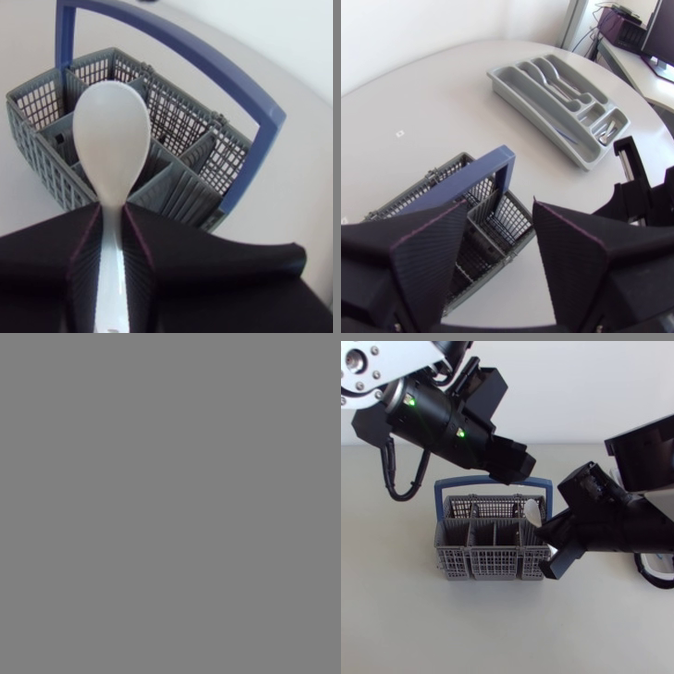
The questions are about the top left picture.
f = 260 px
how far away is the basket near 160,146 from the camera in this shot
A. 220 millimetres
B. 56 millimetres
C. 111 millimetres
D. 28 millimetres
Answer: A
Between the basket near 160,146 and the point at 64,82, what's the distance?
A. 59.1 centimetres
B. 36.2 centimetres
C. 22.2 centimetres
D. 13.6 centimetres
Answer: D
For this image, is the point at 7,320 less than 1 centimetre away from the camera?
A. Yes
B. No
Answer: B
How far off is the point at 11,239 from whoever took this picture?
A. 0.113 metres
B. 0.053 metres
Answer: B
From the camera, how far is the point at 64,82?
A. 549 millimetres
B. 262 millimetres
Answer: B
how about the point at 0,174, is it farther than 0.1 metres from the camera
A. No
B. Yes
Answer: B
